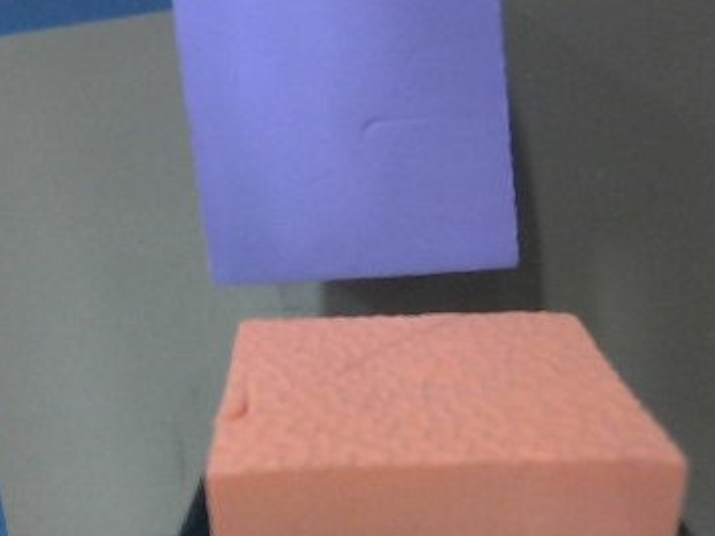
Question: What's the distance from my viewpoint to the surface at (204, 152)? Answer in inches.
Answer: 7.2 inches

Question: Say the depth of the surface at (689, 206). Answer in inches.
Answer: 9.2 inches

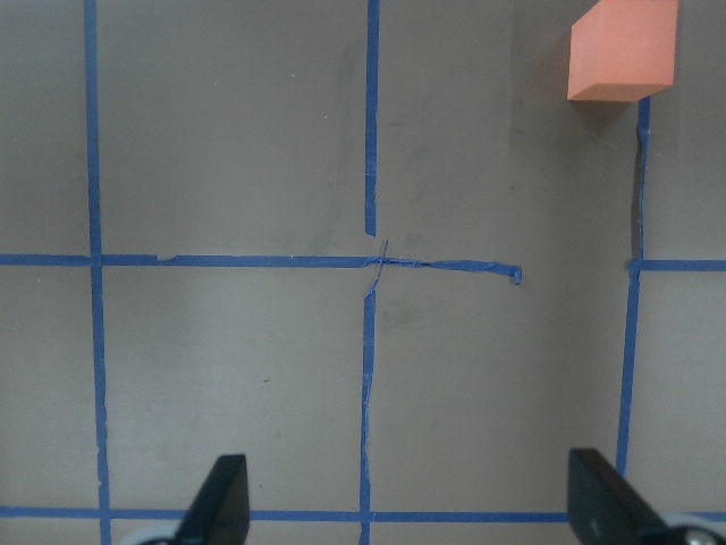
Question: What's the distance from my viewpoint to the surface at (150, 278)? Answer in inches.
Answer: 18.5 inches

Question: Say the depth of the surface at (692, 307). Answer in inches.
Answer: 18.8 inches

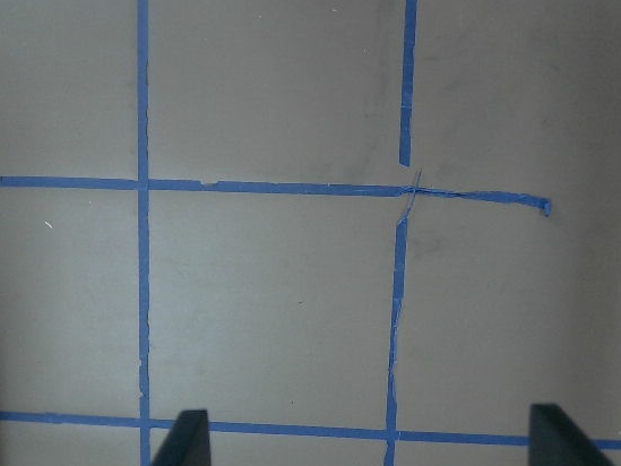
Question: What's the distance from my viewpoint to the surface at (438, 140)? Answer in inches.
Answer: 18.8 inches

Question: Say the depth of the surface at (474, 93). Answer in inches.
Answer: 18.5 inches

